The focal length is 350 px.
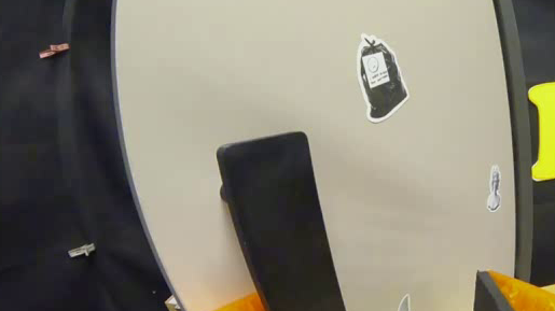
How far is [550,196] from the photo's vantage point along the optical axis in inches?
30.17

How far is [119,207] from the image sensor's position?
96.7 cm

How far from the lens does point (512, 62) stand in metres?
0.293

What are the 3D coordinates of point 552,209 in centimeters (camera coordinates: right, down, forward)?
(75.9, 19.8, 77.1)

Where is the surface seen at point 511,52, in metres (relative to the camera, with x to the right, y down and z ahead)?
(0.236, -0.125, 0.292)

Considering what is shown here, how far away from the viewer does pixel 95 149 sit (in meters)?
0.957

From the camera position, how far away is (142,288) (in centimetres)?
100.2

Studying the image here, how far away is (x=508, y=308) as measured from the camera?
3.63 inches

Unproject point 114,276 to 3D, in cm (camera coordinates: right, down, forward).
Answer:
(-55.4, 43.2, 98.9)

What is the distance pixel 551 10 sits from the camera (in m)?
0.658

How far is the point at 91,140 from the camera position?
955mm

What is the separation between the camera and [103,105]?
3.054ft
